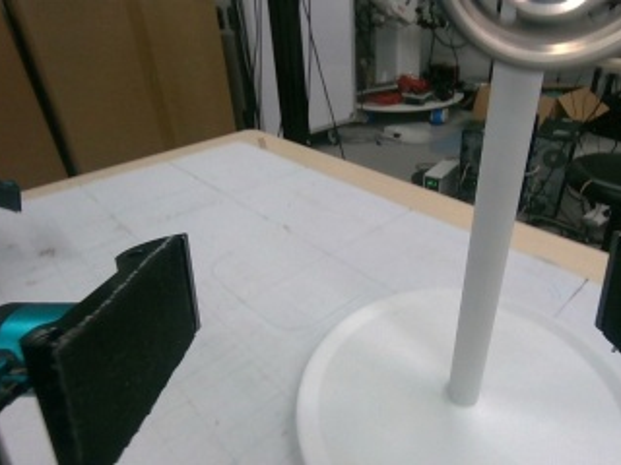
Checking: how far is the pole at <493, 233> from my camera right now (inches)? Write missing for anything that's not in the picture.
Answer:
7.0 inches.
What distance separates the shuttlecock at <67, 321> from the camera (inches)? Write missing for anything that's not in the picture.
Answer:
missing
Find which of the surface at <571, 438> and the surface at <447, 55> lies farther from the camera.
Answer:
The surface at <447, 55>.
